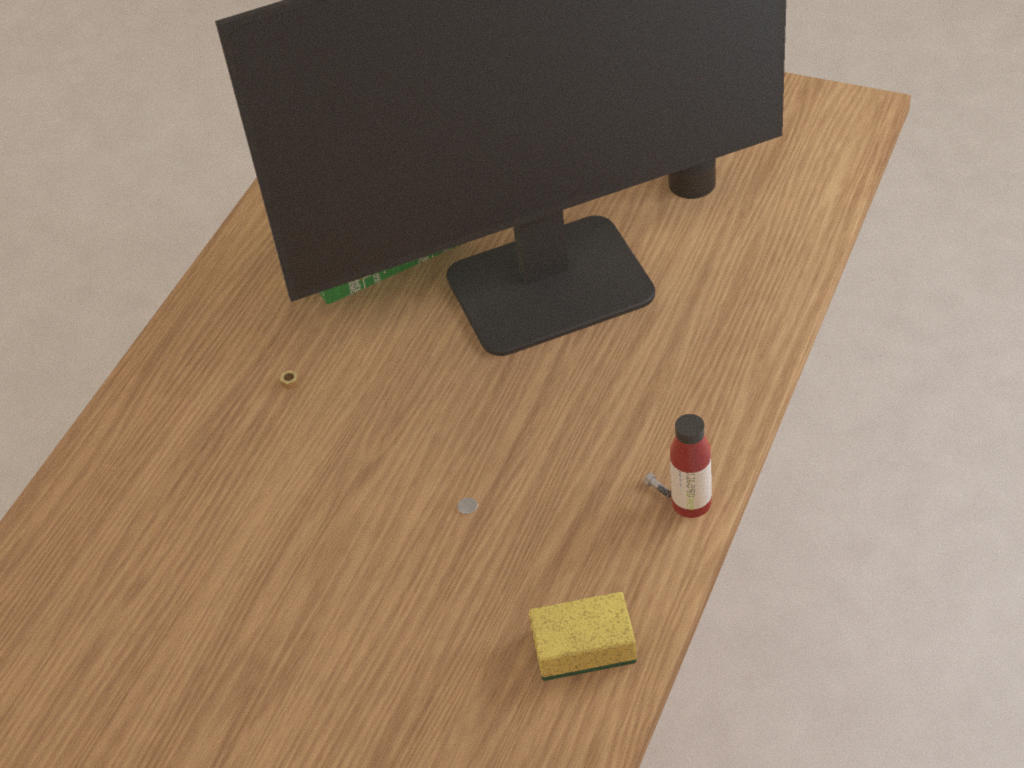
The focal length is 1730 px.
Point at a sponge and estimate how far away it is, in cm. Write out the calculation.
Position in the image: (583, 636)
Endpoints: (535, 645), (631, 626)
Size in pixels = √((631 − 535)² + (645 − 626)²) = 98 px
Real size ≈ 9.7 cm
Distance = focal length × real size / size in pixels = 1730 × 9.7 / 98 = 171.2 cm
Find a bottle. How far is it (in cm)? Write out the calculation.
Position in the image: (690, 467)
Endpoints: (670, 466), (710, 466)
Size in pixels = 710 − 670 = 40 px
Real size ≈ 4.1 cm
Distance = focal length × real size / size in pixels = 1730 × 4.1 / 40 = 177.3 cm
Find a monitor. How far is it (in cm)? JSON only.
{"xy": [492, 137], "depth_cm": 188.7}
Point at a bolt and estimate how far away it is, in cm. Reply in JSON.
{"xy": [656, 484], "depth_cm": 185.8}
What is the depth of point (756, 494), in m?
2.697
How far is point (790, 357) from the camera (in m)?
1.975
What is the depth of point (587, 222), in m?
2.142
